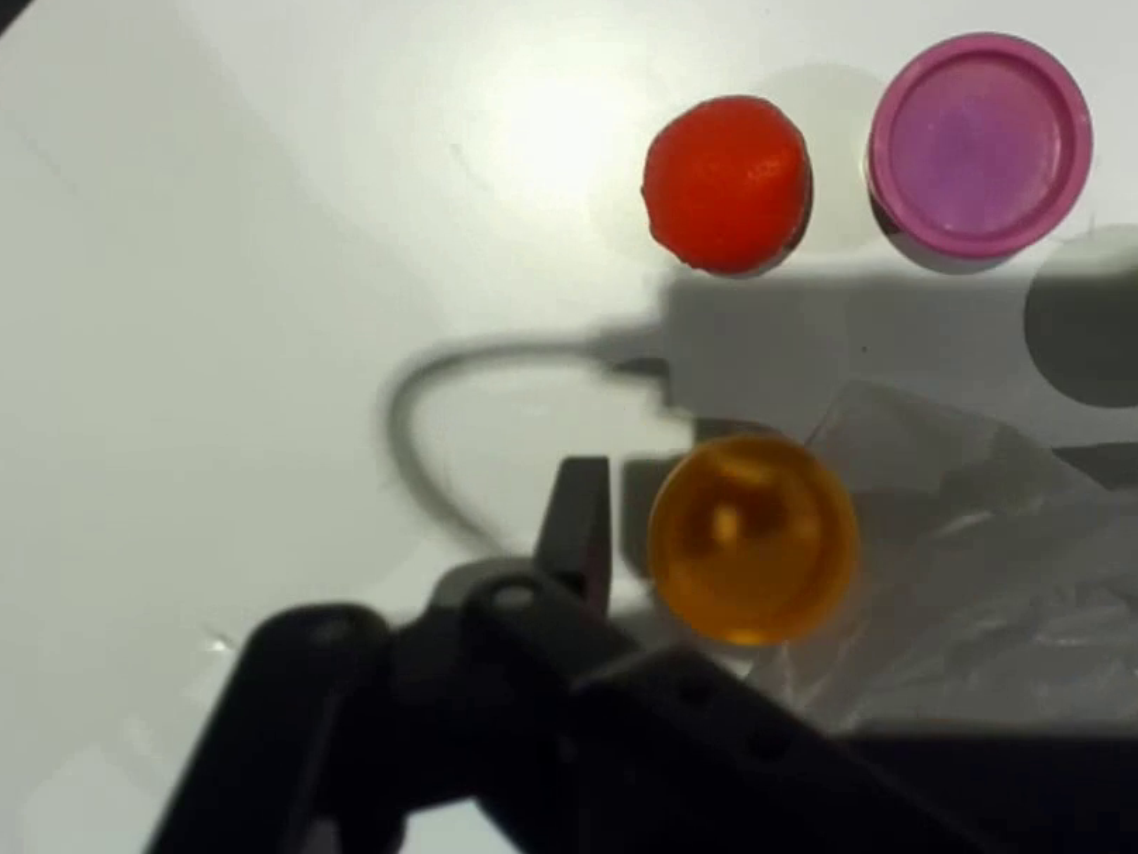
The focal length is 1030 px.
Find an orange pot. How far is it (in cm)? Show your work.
Location: (755, 539)
Opposite edges: (744, 645), (761, 435)
Span in pixels = √((761 − 744)² + (645 − 435)²) = 211 px
Physical span ≈ 5.1 cm
Depth = focal length × physical span / span in pixels = 1030 × 5.1 / 211 = 24.9 cm
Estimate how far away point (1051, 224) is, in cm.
24.0
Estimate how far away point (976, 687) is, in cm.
28.7
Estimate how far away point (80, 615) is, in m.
0.312
